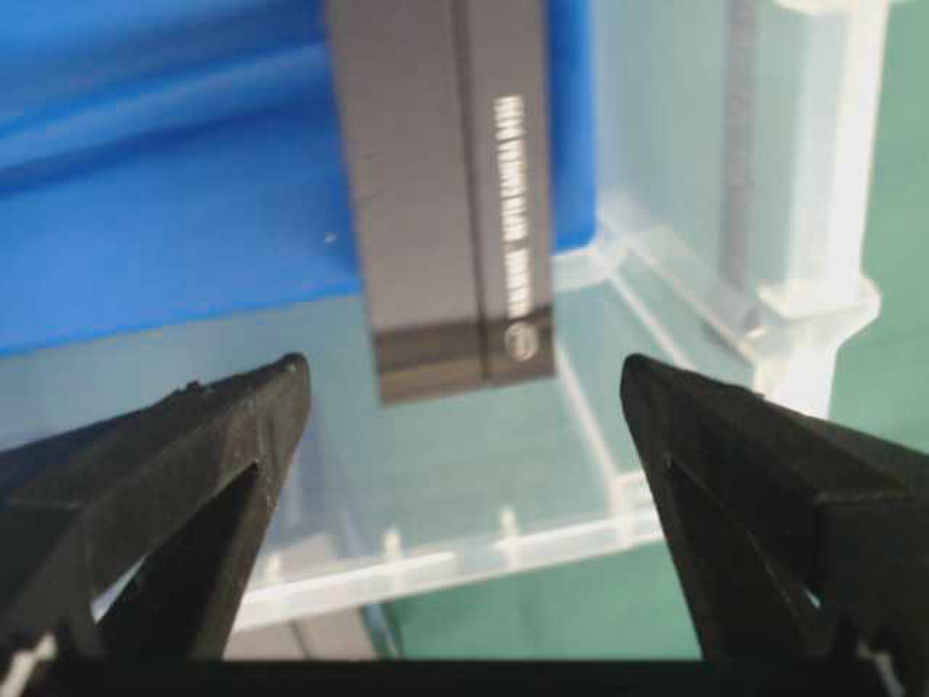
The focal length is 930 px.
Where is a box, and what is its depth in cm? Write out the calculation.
Position in the image: (452, 190)
Opposite edges: (349, 202), (548, 197)
Span in the image = √((548 - 349)² + (202 - 197)²) = 199 px
Physical span ≈ 5.1 cm
Distance = focal length × physical span / span in the image = 930 × 5.1 / 199 = 23.8 cm
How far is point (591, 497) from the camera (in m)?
0.243
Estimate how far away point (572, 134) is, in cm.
32.1
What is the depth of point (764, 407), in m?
0.127
